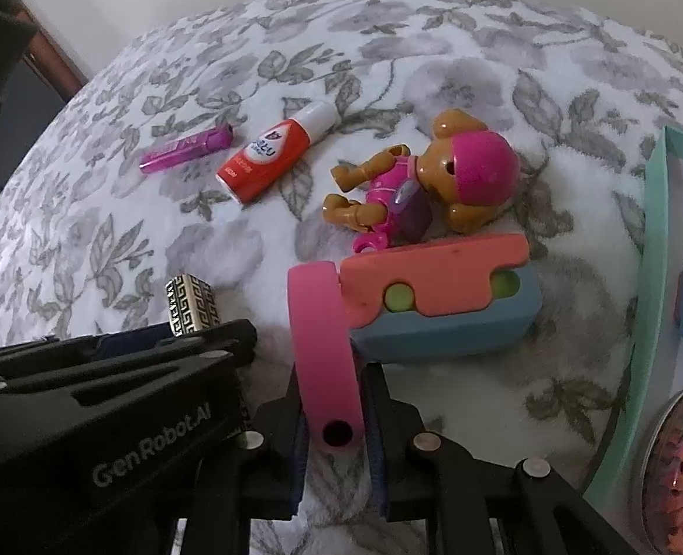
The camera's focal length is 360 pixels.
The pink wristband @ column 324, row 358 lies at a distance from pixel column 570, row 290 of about ten centimetres.
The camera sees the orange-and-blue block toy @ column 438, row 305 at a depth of twelve centimetres.
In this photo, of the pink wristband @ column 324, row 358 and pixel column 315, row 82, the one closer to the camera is the pink wristband @ column 324, row 358.
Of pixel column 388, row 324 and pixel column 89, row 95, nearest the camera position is pixel column 388, row 324.
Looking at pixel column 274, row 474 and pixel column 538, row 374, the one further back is pixel column 538, row 374.
